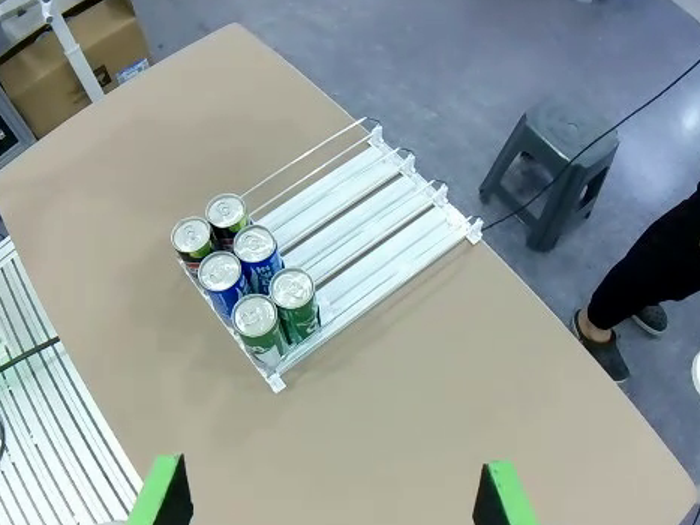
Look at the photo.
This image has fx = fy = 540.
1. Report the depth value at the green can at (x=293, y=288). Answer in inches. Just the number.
24.0
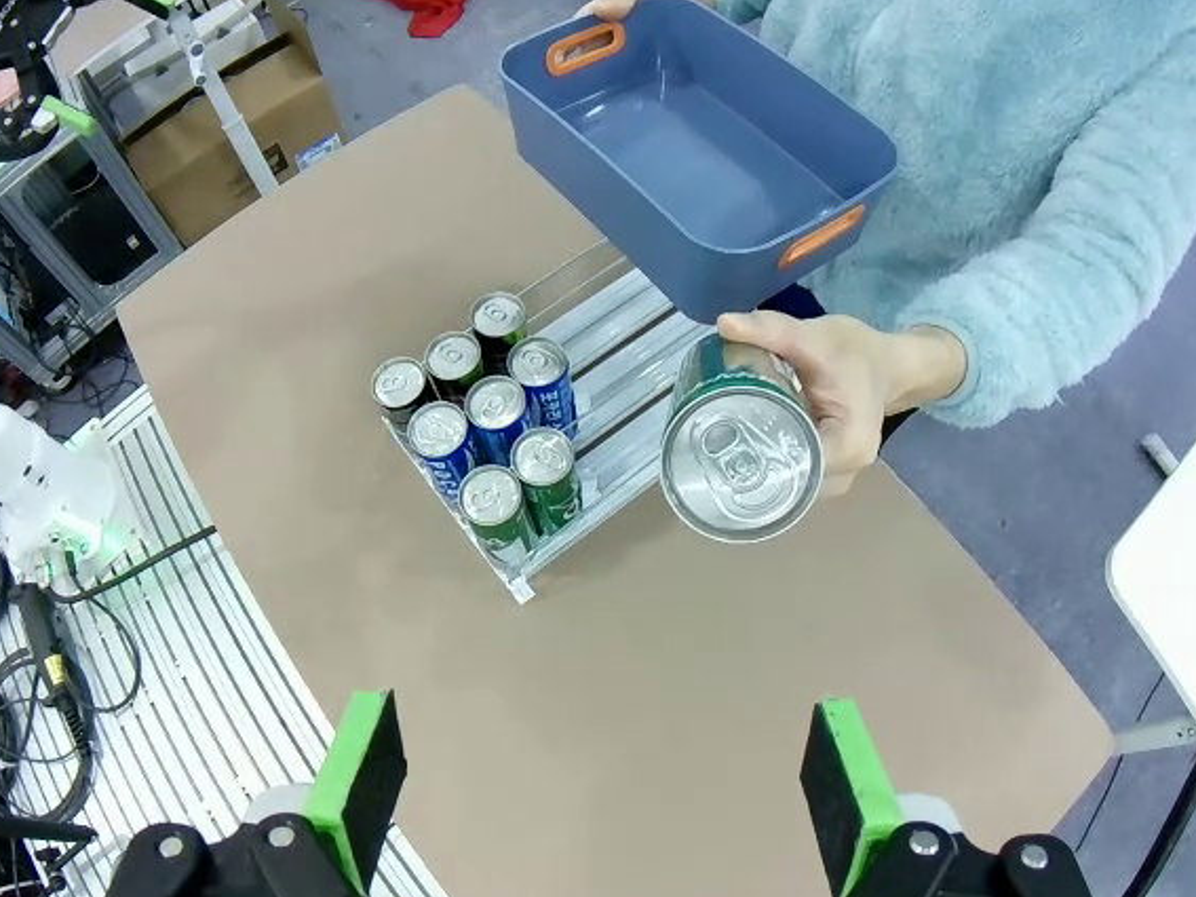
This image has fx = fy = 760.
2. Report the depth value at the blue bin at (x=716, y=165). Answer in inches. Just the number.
23.8
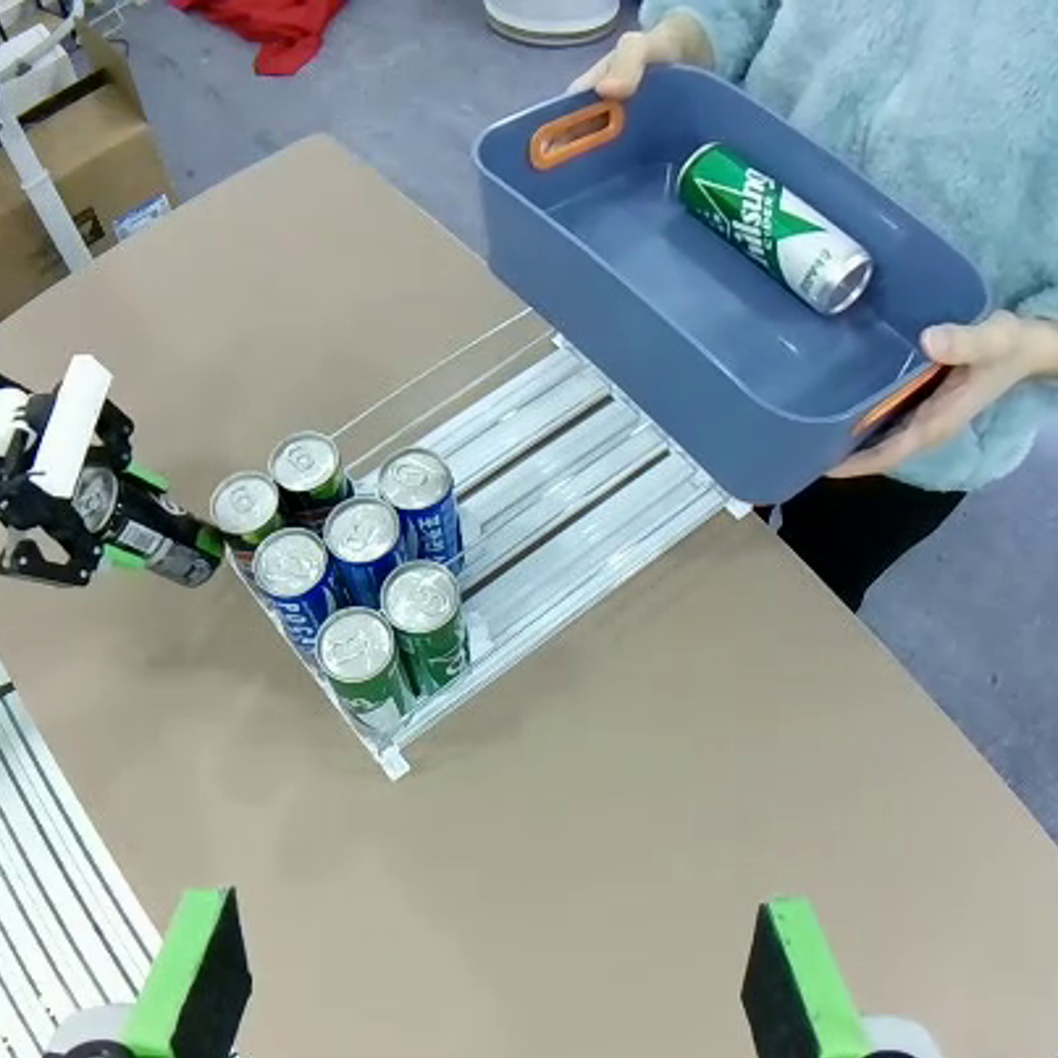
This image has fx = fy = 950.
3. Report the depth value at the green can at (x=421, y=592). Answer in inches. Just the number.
24.1
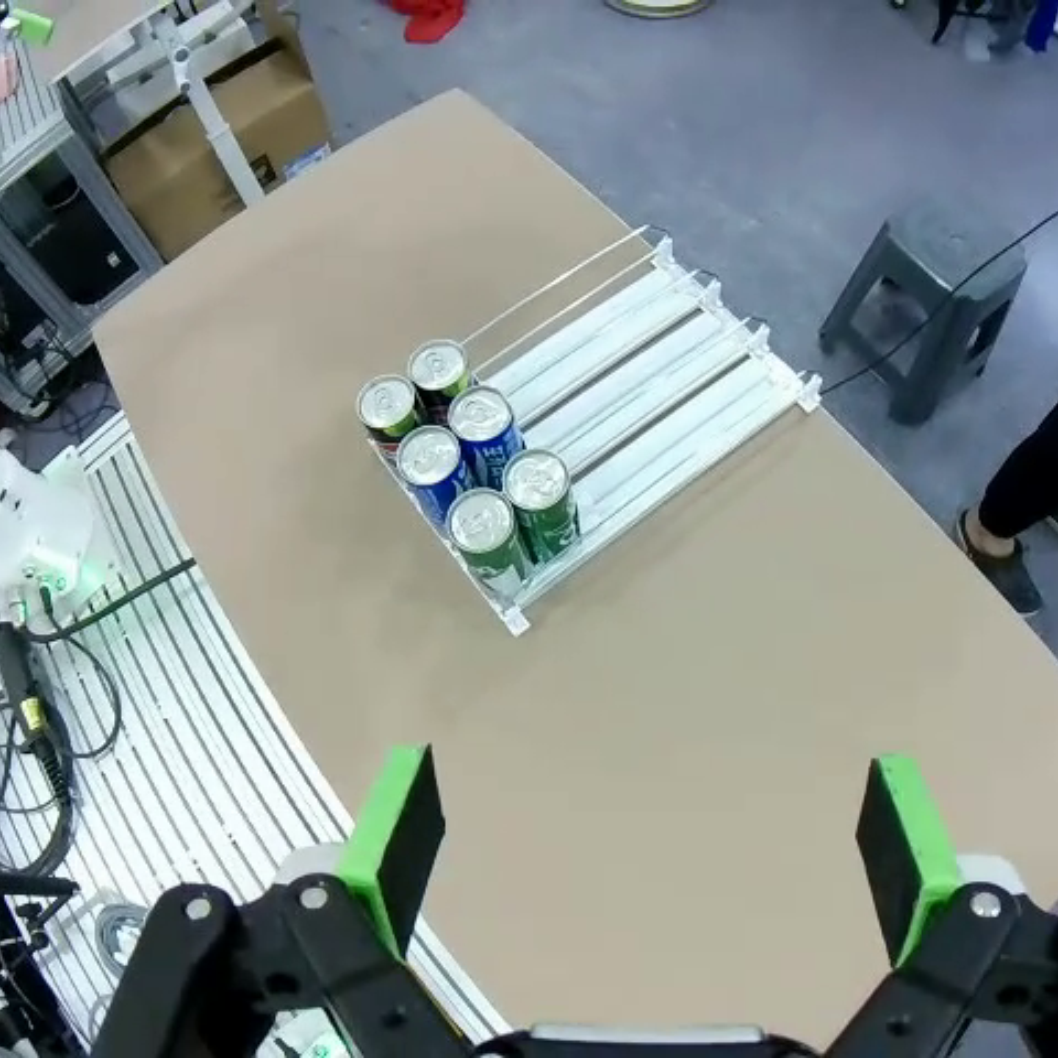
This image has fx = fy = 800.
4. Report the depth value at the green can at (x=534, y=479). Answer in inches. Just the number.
23.5
